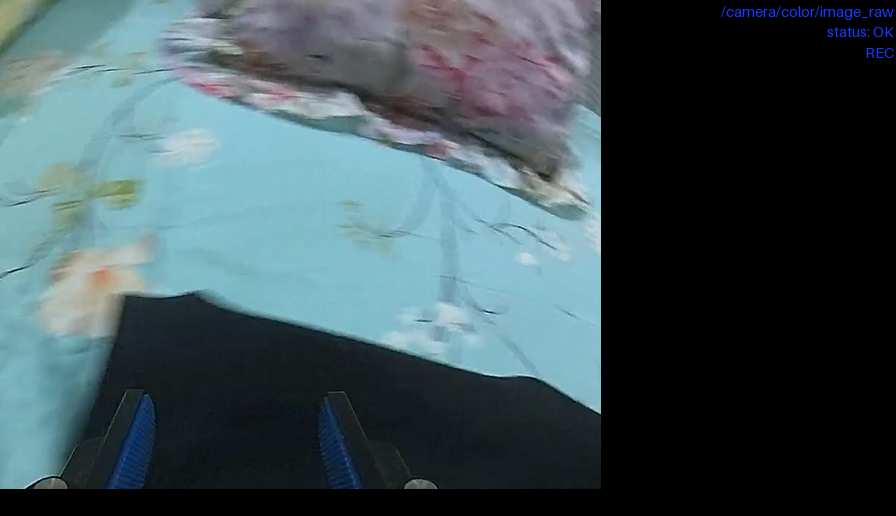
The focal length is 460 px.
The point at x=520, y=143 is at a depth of 17.2 in.
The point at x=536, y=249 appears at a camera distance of 15.4 in.
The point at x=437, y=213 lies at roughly 14.6 in from the camera.
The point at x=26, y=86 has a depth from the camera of 11.6 in.
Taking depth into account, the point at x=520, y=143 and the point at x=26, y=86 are 18.4 in apart.
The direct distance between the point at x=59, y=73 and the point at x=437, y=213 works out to 13.0 in.
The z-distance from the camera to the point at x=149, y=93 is 13.1 in.
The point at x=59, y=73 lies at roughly 12.3 in from the camera.
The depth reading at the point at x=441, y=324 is 11.8 in.
